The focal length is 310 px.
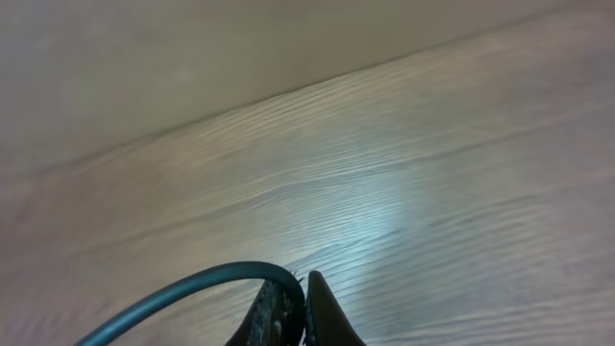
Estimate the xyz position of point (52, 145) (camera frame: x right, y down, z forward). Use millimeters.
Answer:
(-412, -42, 504)

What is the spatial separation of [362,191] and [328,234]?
7.8 centimetres

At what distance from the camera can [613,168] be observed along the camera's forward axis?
39.2cm

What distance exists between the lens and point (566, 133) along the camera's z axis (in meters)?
0.414

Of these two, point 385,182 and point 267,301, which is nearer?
point 267,301

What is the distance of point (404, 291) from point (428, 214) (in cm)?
10.5

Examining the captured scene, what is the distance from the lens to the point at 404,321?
0.386 metres

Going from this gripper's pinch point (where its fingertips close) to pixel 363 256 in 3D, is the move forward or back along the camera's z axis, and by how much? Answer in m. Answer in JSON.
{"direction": "forward", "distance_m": 0.322}

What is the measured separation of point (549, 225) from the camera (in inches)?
15.21

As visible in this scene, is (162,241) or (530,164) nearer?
(530,164)

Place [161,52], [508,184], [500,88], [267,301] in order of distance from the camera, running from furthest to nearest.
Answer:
1. [500,88]
2. [508,184]
3. [161,52]
4. [267,301]

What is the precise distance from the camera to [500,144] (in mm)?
426

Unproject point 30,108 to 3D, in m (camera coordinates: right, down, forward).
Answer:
(-0.371, -0.085, 0.417)

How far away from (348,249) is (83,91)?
16.31 inches

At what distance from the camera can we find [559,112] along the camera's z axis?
0.423 m

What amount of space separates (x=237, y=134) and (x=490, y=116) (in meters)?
0.380

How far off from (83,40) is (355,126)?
356mm

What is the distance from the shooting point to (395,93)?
47.7 cm

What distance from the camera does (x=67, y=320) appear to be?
0.470m

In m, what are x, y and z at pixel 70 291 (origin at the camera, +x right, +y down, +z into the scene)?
(-0.367, 0.189, 0.483)

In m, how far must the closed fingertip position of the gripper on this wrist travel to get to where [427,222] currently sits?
0.360

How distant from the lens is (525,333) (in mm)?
359

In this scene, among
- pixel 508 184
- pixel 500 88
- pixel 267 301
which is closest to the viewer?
pixel 267 301

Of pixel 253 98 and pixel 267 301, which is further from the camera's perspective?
pixel 253 98

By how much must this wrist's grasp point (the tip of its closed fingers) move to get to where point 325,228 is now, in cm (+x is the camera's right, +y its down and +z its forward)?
(2.9, 4.5, 34.3)

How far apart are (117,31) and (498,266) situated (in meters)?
0.525

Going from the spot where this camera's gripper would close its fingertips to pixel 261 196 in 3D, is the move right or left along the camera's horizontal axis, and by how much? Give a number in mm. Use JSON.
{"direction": "left", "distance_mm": 65}
